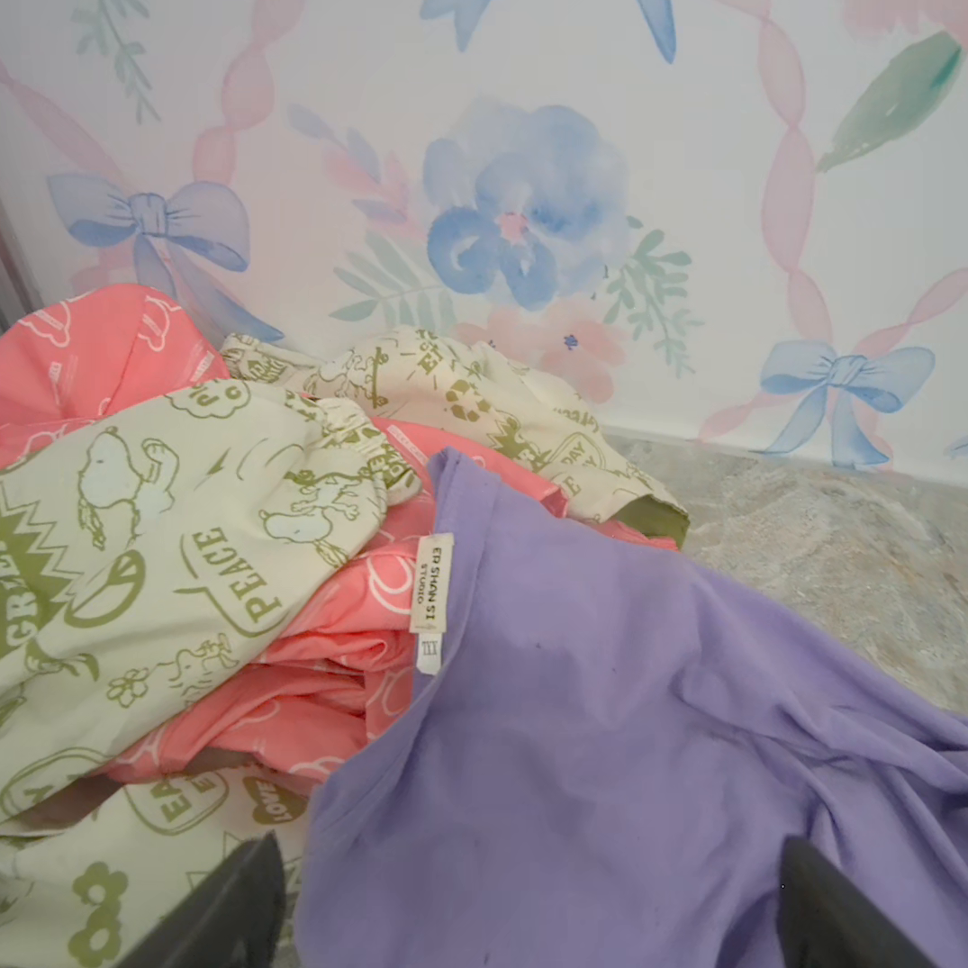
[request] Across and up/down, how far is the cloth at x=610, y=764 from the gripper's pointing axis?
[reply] Right by 0.037 m / down by 0.110 m
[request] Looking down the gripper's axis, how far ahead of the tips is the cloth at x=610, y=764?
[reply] 0.121 m
